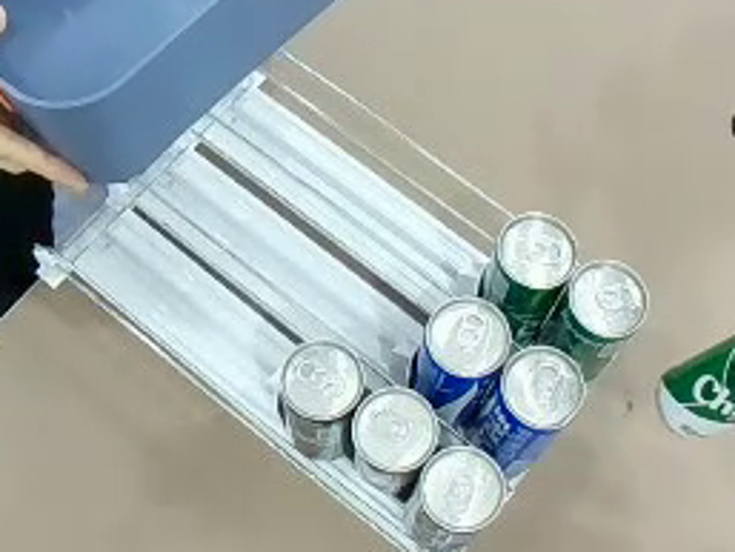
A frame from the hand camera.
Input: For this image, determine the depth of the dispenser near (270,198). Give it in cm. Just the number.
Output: 79.7
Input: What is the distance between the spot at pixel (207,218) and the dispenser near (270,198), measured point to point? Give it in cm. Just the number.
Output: 5.2
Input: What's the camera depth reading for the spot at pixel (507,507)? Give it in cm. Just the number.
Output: 71.9
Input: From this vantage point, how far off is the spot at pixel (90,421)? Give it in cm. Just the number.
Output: 72.6
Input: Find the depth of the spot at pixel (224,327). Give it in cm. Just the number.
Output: 75.3
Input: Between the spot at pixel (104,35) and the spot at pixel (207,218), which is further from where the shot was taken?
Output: spot at pixel (207,218)
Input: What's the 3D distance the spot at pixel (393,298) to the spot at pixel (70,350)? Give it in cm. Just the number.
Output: 24.6
